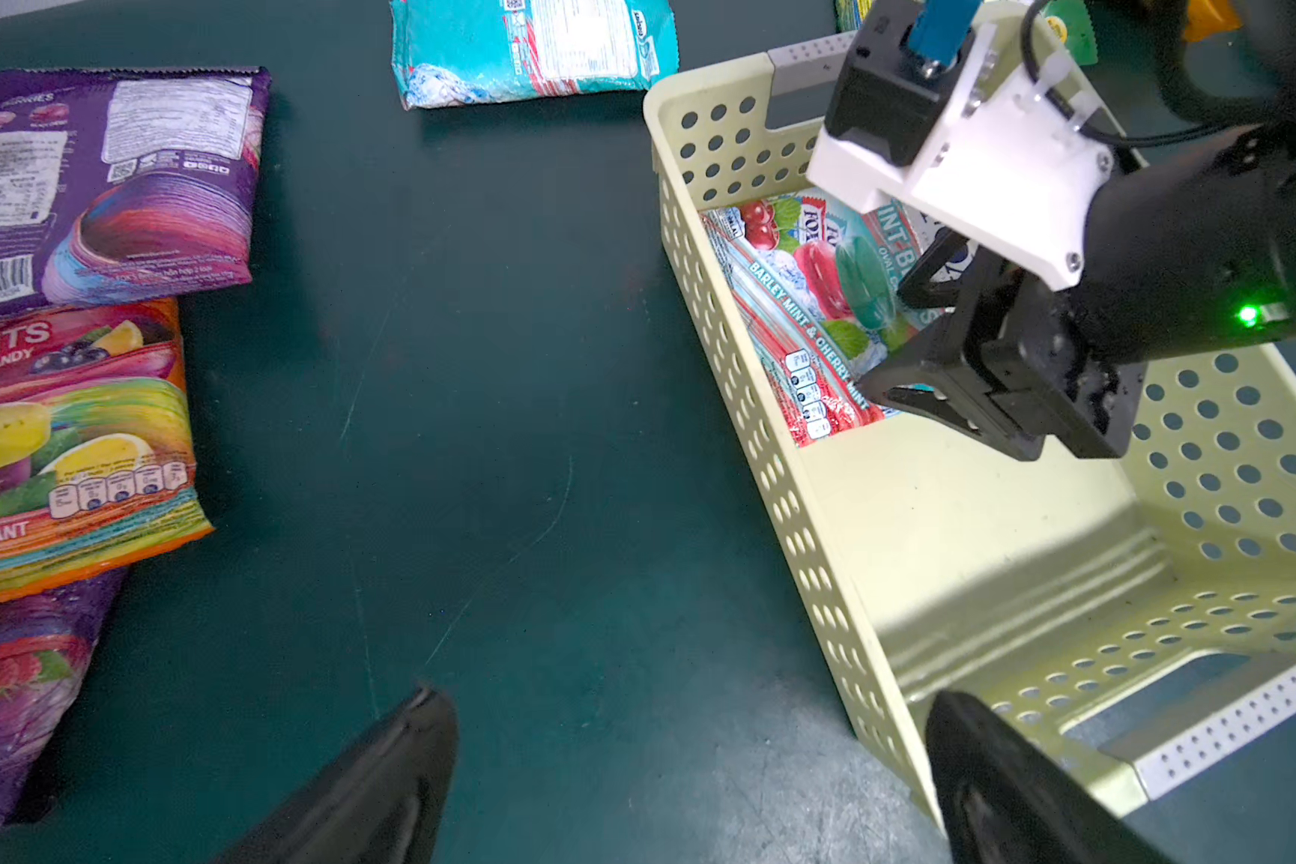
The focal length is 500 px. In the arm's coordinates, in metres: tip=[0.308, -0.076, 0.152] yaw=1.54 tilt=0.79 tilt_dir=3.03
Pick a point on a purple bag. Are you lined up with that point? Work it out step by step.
Purple bag: at (117, 157)
Where the gripper would land if lowered straight down: (665, 658)
Gap right in the image: about -0.279 m
Gap up in the image: about 0.221 m
Image right, in the arm's axes = (cos(yaw), sin(yaw)) = (cos(1.54), sin(1.54)) = (0.031, 1.000)
Image up, in the arm's axes = (-sin(yaw), cos(yaw)) = (-1.000, 0.031)
Move = gap right * image right + gap up * image up = -0.279 * (0.031, 1.000) + 0.221 * (-1.000, 0.031) = (-0.230, -0.272) m
New position = tip + move = (0.308, -0.076) + (-0.230, -0.272) = (0.078, -0.348) m
Distance to move = sqrt((-0.230)^2 + (-0.272)^2) = 0.356 m
Lined up (within 0.02 m)? 0.356 >= 0.02, so no
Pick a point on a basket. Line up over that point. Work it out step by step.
Basket: at (1031, 585)
Where the gripper would land if lowered straight down: (665, 658)
Gap right in the image: about 0.180 m
Gap up in the image: about 0.030 m
Image right, in the arm's axes = (cos(yaw), sin(yaw)) = (cos(1.54), sin(1.54)) = (0.031, 1.000)
Image up, in the arm's axes = (-sin(yaw), cos(yaw)) = (-1.000, 0.031)
Move = gap right * image right + gap up * image up = 0.180 * (0.031, 1.000) + 0.030 * (-1.000, 0.031) = (-0.024, 0.181) m
New position = tip + move = (0.308, -0.076) + (-0.024, 0.181) = (0.284, 0.105) m
Distance to move = sqrt((-0.024)^2 + 0.181^2) = 0.183 m
Already lined up (within 0.02 m)? 0.183 >= 0.02, so no
